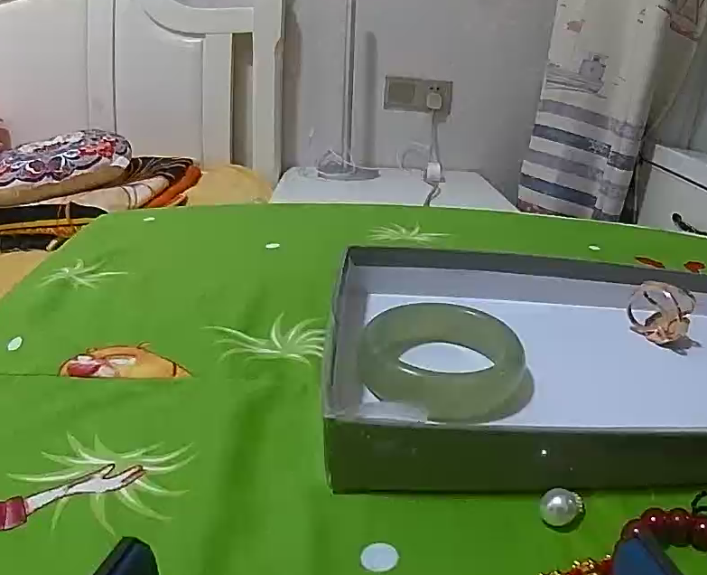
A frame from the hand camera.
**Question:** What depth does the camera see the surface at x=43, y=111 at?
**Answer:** 52.3 inches

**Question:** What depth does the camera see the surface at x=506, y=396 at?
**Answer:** 9.2 inches

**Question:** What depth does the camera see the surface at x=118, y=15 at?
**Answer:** 48.8 inches

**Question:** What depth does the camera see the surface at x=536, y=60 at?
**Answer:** 53.1 inches

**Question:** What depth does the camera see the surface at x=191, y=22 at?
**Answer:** 49.6 inches

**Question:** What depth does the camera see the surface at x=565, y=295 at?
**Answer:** 13.1 inches

